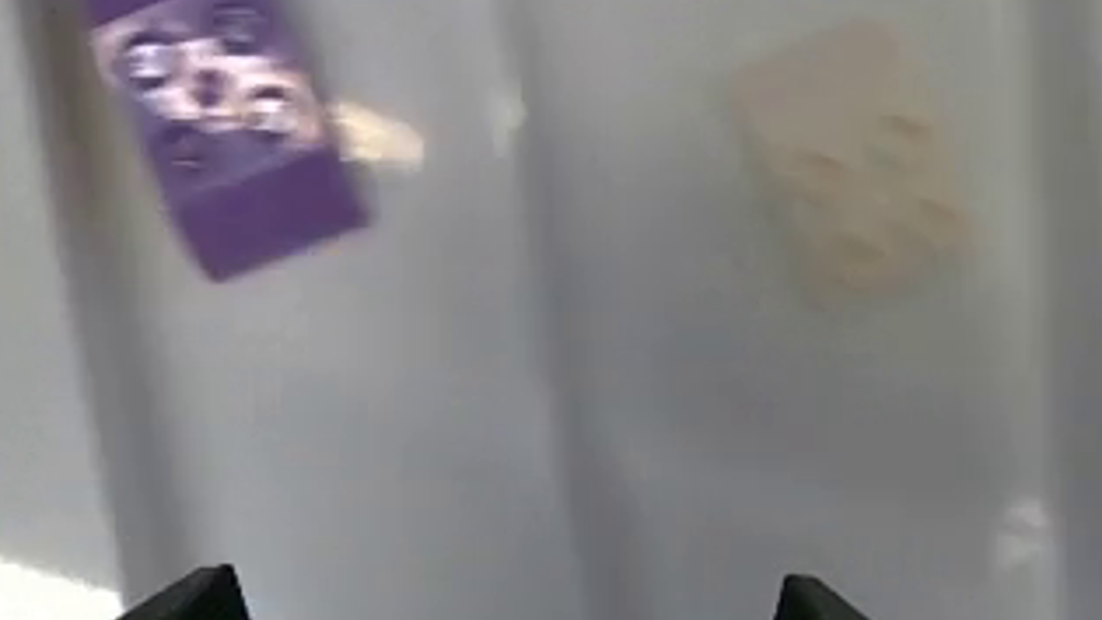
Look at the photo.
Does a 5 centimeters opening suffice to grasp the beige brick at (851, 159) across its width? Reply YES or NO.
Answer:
YES.
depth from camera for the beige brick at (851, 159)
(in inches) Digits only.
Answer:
9.6
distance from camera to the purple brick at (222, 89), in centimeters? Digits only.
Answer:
24.4
